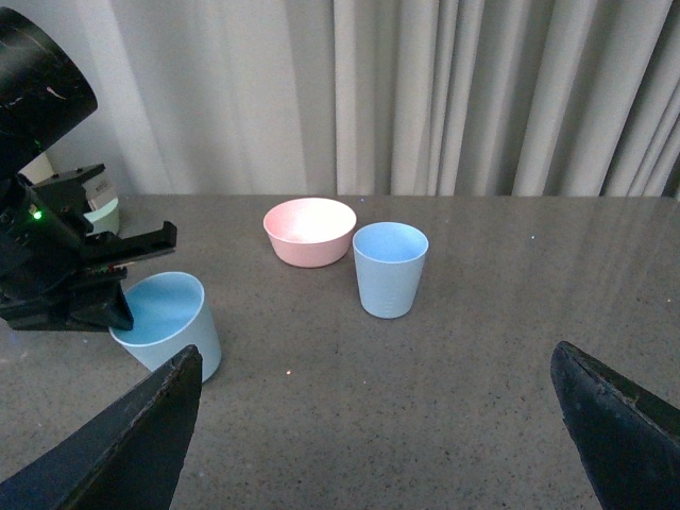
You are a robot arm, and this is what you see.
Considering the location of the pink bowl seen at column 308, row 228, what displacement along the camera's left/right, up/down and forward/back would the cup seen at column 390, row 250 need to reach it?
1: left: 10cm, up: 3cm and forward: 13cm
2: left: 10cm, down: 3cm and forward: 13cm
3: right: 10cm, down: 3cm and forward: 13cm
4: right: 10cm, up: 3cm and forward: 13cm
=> 1
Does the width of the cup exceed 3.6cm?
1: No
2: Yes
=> 2
